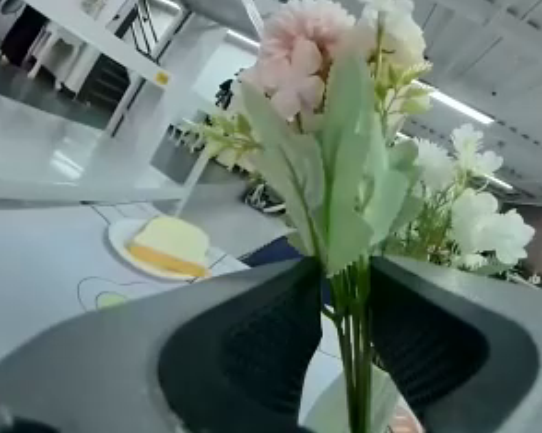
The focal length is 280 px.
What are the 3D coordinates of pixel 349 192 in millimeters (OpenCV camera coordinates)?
(27, -8, 97)

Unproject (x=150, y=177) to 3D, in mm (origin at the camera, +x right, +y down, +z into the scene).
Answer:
(-556, -153, 1293)

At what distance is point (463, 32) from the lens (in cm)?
186.4

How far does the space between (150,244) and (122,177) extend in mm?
802

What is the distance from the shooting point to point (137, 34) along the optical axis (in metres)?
4.124

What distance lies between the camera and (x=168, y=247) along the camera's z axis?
440 millimetres

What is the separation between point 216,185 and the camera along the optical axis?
398.9 cm

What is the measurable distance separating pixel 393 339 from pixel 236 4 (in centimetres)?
122.3

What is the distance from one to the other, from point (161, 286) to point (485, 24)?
2596mm

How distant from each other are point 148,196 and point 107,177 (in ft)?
0.674

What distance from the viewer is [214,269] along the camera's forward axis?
525mm

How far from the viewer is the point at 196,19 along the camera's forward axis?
1373 mm

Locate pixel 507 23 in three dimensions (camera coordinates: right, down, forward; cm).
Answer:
(188.1, -145.9, 132.3)

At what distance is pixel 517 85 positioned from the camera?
2.078 m

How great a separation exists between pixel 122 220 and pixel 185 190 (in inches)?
39.43

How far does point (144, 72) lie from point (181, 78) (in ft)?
2.794

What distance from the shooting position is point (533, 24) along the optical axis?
1.246 meters

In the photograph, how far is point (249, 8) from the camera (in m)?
0.934
